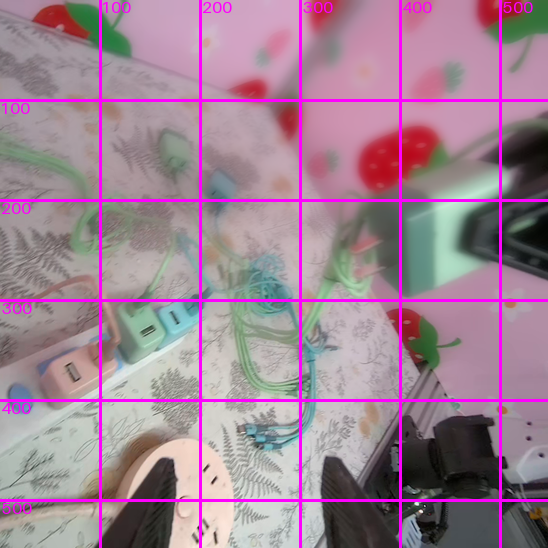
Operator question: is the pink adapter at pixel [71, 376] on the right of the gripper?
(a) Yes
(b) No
b
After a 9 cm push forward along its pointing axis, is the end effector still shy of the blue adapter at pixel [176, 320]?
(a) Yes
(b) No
a
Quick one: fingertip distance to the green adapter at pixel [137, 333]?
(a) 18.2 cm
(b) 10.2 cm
a
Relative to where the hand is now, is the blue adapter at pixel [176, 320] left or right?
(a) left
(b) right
a
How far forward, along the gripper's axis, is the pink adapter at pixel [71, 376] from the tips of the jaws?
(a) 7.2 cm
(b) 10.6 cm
b
